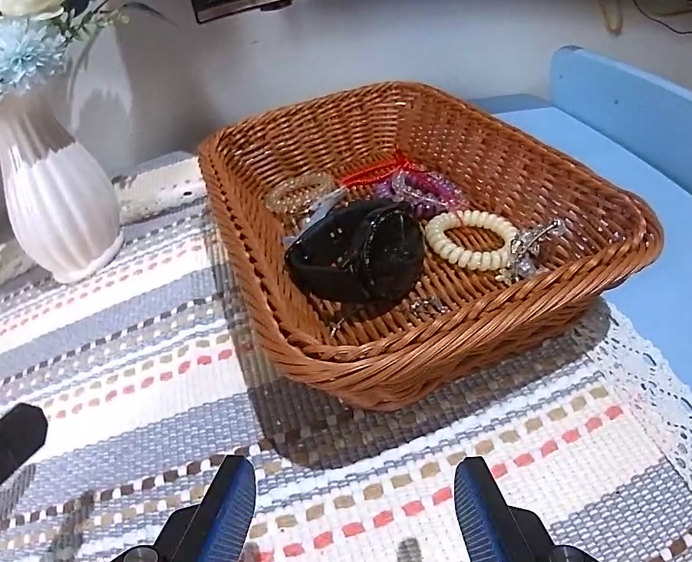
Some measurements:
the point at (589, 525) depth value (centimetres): 15
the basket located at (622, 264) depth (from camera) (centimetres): 17
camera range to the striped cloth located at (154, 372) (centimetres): 26
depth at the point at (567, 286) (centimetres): 16
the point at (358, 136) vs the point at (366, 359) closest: point at (366, 359)
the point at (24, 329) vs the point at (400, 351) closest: point at (400, 351)
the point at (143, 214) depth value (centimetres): 41
